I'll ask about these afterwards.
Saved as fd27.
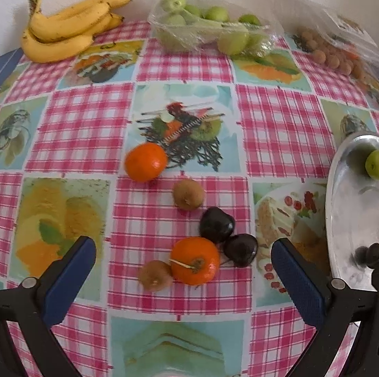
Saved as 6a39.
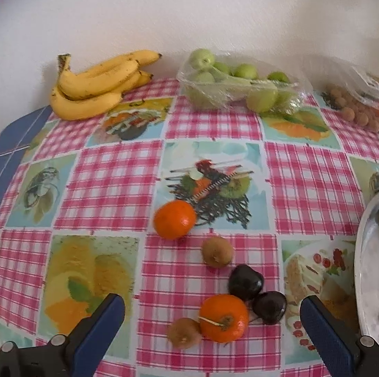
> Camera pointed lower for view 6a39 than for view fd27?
no
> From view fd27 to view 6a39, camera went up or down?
up
